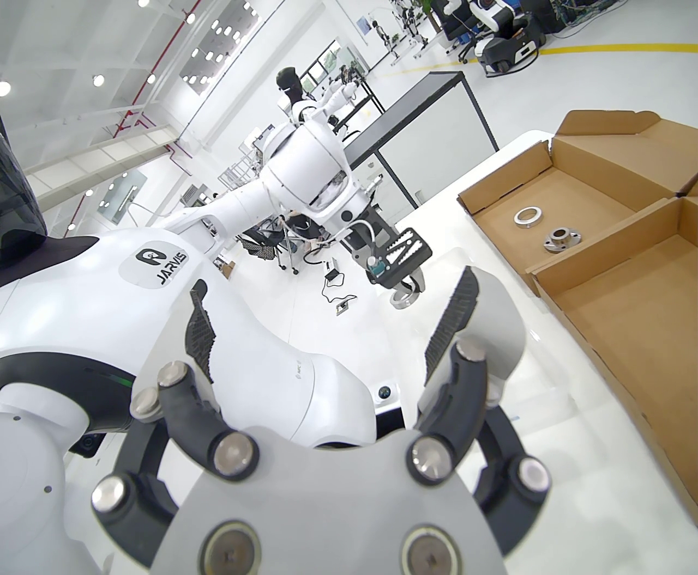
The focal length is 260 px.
Answer this for the image: the hub seen at column 559, row 238 closer to the camera than the spot at column 476, row 68? Format: JSON
Answer:
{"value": true}
What's the depth to the spot at column 116, row 392 in m? Round it. Format: JSON
Answer:
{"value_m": 0.3}
the depth at the spot at column 73, row 209 in m? Round it. Format: JSON
Answer:
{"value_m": 4.8}
Depth ordering question: the spot at column 265, row 112 in front of the spot at column 481, row 46 relative to the camera? Format: JSON
Answer:
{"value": false}
Does the spot at column 390, row 52 sit beyond the 2 m mark from the camera? Format: JSON
Answer:
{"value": true}
